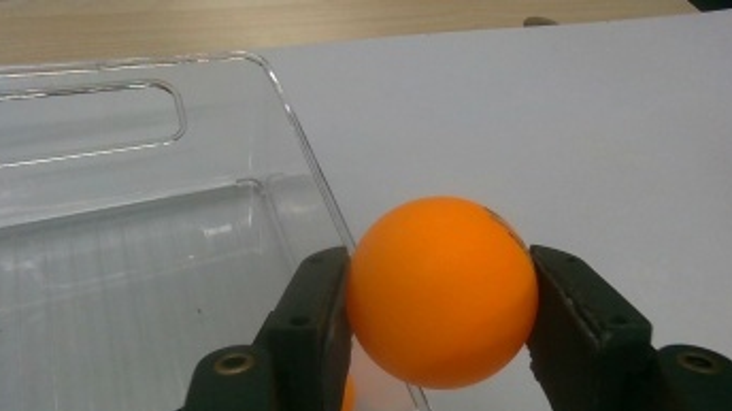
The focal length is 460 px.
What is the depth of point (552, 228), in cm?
27.7
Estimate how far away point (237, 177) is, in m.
0.25
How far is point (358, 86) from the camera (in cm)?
30.8
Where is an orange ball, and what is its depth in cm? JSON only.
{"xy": [441, 284], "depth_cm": 7.1}
